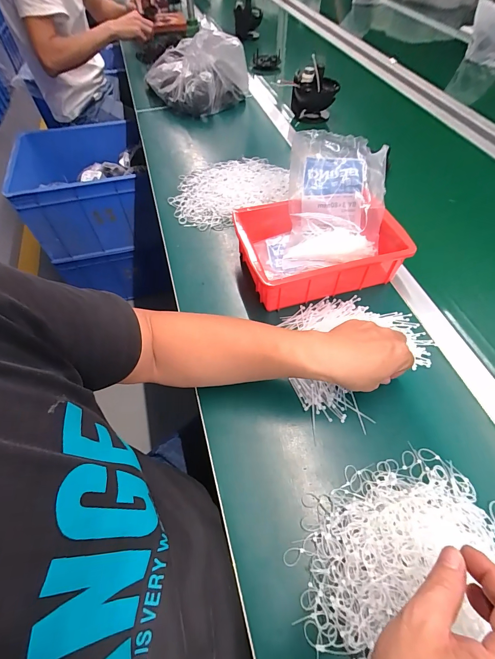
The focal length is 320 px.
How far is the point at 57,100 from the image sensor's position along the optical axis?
1306mm

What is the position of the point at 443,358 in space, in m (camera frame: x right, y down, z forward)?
(0.276, 0.041, 0.449)

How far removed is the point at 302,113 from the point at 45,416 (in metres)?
0.994

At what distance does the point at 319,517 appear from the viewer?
33.9 cm

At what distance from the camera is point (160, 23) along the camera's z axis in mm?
1356

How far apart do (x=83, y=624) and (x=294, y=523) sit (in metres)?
0.216

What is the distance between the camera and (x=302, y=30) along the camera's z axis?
1.443 meters

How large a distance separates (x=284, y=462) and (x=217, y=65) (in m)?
1.005

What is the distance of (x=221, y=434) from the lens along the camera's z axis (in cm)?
38.3

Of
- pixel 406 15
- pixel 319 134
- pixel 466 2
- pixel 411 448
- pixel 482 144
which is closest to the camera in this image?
pixel 411 448

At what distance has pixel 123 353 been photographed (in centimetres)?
31.5

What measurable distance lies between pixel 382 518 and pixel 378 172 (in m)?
0.490

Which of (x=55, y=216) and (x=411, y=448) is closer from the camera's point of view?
(x=411, y=448)

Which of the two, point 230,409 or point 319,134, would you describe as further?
point 319,134

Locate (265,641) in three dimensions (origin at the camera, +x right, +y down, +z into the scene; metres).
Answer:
(0.016, 0.281, 0.286)

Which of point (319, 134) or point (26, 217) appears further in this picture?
point (26, 217)

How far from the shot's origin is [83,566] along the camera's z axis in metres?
0.181

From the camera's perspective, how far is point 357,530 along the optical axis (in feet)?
1.042

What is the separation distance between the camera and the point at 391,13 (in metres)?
1.776

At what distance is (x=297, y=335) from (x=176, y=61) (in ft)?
3.418

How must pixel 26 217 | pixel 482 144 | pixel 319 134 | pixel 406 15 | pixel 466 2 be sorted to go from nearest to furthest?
pixel 319 134 → pixel 482 144 → pixel 26 217 → pixel 466 2 → pixel 406 15

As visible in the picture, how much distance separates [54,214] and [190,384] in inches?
39.09

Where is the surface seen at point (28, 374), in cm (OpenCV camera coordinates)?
(-13.5, 2.7, 19.5)
